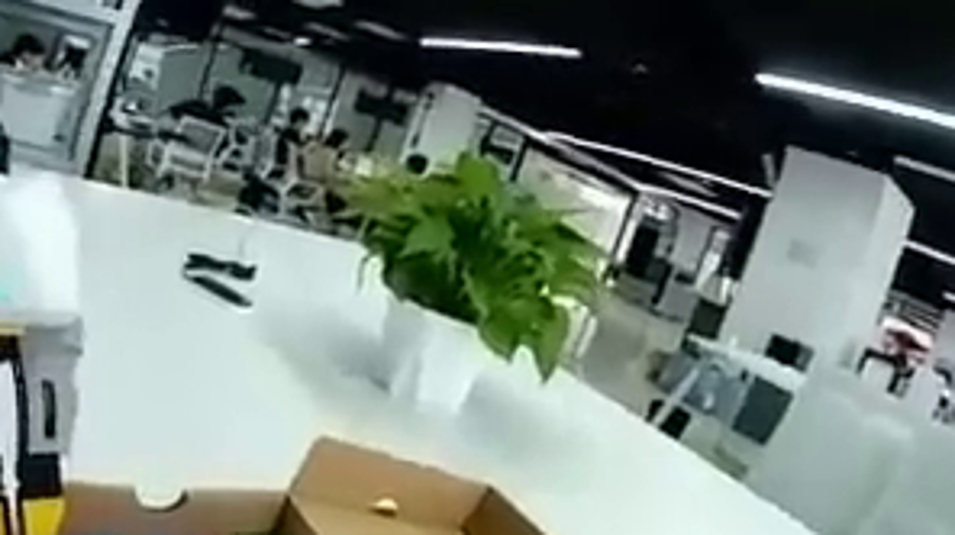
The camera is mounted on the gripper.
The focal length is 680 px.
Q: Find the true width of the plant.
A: 0.185m
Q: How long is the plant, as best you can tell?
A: 0.327m
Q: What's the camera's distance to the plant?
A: 0.830m
